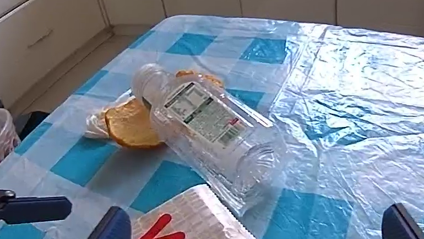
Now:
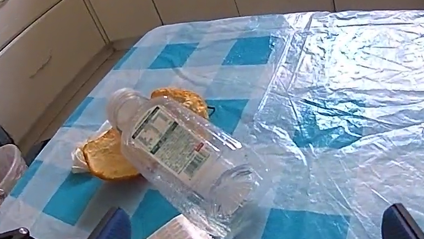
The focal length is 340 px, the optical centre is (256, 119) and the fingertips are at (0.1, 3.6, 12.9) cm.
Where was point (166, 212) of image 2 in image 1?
[182, 182]
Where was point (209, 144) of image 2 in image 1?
[243, 120]
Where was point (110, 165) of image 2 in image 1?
[129, 133]
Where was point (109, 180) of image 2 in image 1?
[128, 147]
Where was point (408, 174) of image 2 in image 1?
[405, 174]
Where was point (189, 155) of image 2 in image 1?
[223, 127]
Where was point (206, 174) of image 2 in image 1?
[238, 146]
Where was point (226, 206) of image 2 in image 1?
[246, 180]
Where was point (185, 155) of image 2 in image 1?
[219, 127]
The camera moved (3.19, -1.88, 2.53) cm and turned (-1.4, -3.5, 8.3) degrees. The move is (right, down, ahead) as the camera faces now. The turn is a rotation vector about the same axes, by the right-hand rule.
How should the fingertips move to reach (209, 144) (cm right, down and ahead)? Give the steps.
Match in image 1: (243, 120)
Lens distortion: small
Corrected for the turn = (243, 120) rotated by (1.4, 3.5, -8.3) degrees = (263, 112)
Parallax in x = 263 - 209 = 54 px
Pixels from centre = 263 - 256 = 7 px
Depth = (focal length × move right - pixels from centre × move ahead) / parallax = (340 × 3.19 - 7 × 2.53) / 54 = (1084.6 - 17.71) / 54 = 1066.89 / 54 = 19.8 cm
Right of the camera = (x - centre x) × depth / focal length = (209 - 256) × 19.8 / 340 = -2.7 cm
Down from the camera = (y - centre y) × depth / focal length = (144 - 119) × 19.8 / 340 = 1.5 cm
Offset = (right, down, depth) - fingertips = (-2.7, 1.5, 19.8) - (0.1, 3.6, 12.9) = (-2.8, -2.1, 6.9) cm
Would the fingertips close on that exact spot? no
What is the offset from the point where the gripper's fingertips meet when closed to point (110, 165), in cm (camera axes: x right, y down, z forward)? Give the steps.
Match in image 1: (129, 133)
Lens distortion: too large to triangulate
Depth by eye ≈ 26.5 cm
Right of the camera ≈ -12.2 cm
Down from the camera ≈ 3.8 cm
Offset = (right, down, depth) - fingertips = (-12.2, 3.8, 26.5) - (0.1, 3.6, 12.9) = (-12.3, 0.2, 13.6) cm
Would the fingertips close on that exact spot? no
